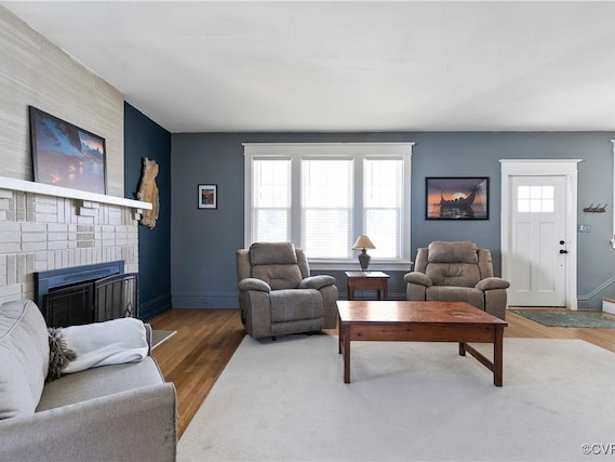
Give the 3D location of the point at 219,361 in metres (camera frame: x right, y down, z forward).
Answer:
(-0.74, 1.10, 2.83)

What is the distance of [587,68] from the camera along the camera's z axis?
2.95 m

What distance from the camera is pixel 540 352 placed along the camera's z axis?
10.1ft

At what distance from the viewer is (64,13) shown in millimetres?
2150

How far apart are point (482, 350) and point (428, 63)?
101 inches

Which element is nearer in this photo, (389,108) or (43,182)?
(43,182)

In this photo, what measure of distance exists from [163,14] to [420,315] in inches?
108

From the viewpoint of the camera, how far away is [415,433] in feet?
6.01

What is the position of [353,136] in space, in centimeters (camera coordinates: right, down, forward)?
(67, -137, 491)

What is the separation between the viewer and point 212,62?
278 cm

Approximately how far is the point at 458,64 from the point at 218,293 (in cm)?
403

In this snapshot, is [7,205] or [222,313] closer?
[7,205]

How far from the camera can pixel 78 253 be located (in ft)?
8.64

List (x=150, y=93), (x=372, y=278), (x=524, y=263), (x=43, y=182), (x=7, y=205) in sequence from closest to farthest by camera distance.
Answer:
(x=7, y=205), (x=43, y=182), (x=150, y=93), (x=372, y=278), (x=524, y=263)

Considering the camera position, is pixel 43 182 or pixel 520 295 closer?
pixel 43 182

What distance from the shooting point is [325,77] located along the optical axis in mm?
3081

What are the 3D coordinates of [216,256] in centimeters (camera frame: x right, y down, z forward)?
(-134, 38, 496)

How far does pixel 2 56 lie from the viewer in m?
2.11

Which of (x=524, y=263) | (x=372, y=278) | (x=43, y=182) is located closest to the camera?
(x=43, y=182)

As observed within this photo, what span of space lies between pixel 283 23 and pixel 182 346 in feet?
9.40

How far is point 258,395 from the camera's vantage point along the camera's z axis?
2.24 metres

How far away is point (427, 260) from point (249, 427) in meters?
3.22

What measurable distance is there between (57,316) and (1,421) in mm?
1698
